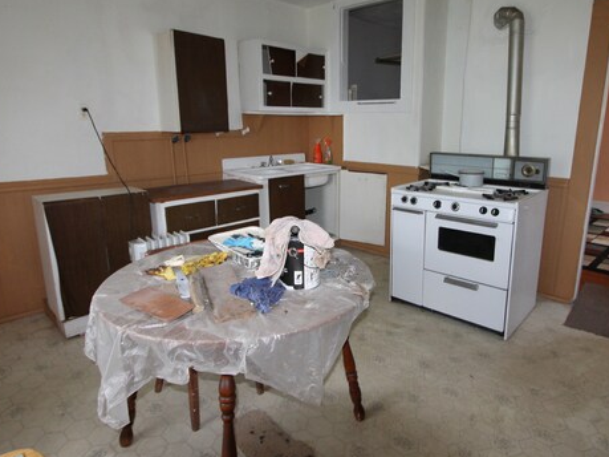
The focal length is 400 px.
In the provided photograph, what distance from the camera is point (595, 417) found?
6.31 ft

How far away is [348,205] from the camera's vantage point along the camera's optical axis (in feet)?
14.3

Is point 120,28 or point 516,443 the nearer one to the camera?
point 516,443

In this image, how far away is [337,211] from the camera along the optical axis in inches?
176

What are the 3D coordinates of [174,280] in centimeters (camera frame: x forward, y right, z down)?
(171, -52, 21)

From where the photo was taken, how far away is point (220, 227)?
3.48 metres

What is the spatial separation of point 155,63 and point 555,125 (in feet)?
10.6

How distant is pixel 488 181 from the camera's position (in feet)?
9.97

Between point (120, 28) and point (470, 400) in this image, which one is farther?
point (120, 28)

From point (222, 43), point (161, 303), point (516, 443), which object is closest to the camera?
point (161, 303)

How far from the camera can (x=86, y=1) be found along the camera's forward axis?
9.86ft

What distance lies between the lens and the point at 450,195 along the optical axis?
268cm

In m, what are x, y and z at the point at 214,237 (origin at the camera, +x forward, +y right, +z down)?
(2.13, -0.46, 0.04)

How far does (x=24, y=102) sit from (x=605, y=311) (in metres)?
4.47

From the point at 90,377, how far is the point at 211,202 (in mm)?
1478

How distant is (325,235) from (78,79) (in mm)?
2512

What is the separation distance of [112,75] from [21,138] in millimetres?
773

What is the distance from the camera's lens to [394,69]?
3.75m

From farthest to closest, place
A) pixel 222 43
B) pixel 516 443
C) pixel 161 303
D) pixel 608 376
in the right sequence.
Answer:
1. pixel 222 43
2. pixel 608 376
3. pixel 516 443
4. pixel 161 303

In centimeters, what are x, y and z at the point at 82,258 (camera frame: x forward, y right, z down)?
(282, -145, 19)

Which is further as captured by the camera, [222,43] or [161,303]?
[222,43]

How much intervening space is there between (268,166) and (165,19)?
5.34 ft

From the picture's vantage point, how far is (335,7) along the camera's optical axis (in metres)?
3.99
